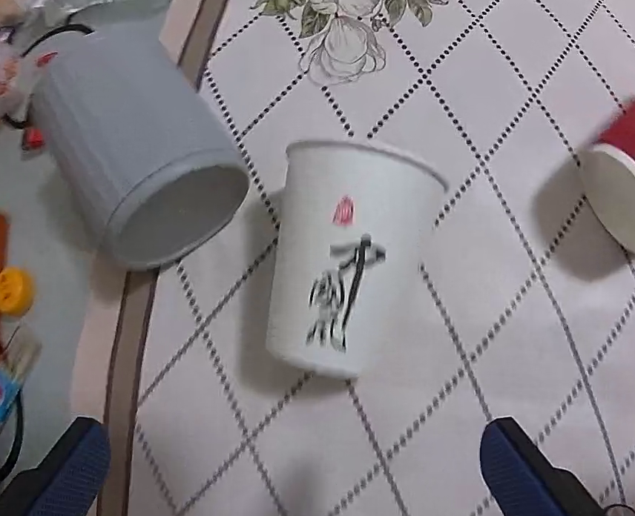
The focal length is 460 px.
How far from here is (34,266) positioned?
256 millimetres

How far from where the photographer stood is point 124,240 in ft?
0.600

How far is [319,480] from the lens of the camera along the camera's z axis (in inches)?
8.17

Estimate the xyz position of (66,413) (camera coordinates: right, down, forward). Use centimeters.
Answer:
(-15.0, 9.2, 23.2)

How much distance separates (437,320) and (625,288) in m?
0.114

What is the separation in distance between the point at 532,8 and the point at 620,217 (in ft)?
0.531

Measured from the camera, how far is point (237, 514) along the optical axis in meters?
0.207

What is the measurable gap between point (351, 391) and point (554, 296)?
117mm

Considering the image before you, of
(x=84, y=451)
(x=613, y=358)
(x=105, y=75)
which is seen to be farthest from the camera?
(x=613, y=358)

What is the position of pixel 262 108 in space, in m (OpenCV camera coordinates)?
(-0.031, -0.088, 0.255)

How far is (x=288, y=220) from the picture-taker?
0.182 meters

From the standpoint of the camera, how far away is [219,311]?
0.760ft

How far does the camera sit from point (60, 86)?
0.592ft

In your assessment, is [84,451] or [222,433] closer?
[84,451]

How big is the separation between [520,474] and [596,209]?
18.5 cm

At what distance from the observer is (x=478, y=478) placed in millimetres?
200

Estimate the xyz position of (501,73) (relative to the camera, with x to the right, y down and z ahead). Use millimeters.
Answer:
(113, -114, 246)

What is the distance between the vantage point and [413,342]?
0.218m

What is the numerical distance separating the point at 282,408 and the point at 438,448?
81 millimetres

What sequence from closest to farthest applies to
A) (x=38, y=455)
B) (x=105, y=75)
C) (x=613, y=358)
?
1. (x=105, y=75)
2. (x=613, y=358)
3. (x=38, y=455)

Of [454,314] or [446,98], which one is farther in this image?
[446,98]

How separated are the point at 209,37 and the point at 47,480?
0.276 meters

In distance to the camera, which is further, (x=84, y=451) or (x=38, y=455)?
(x=38, y=455)
